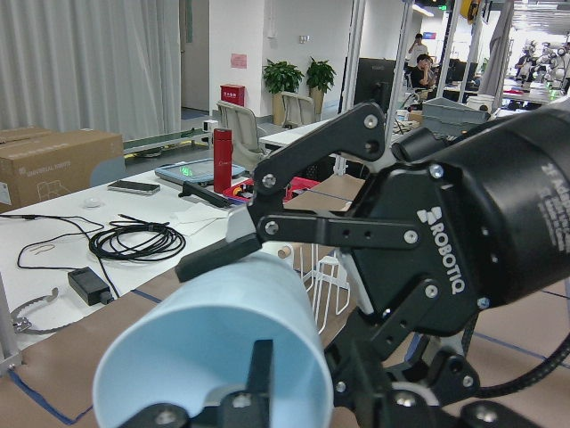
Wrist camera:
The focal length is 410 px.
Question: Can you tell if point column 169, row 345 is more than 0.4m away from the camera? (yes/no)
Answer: No.

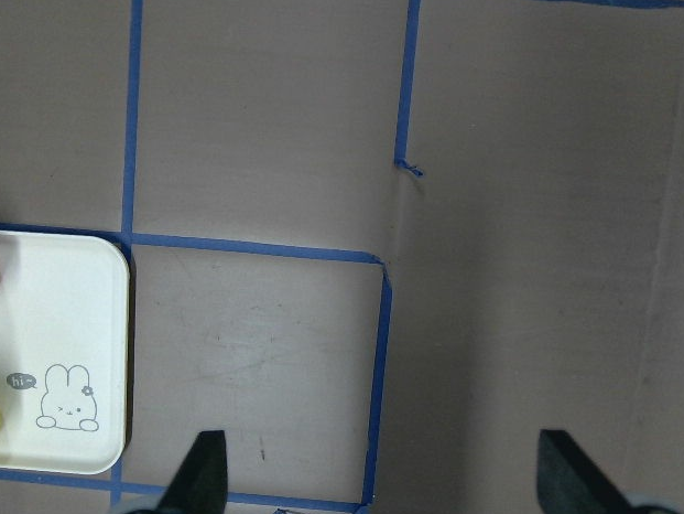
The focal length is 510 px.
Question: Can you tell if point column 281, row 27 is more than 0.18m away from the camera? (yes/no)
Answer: Yes.

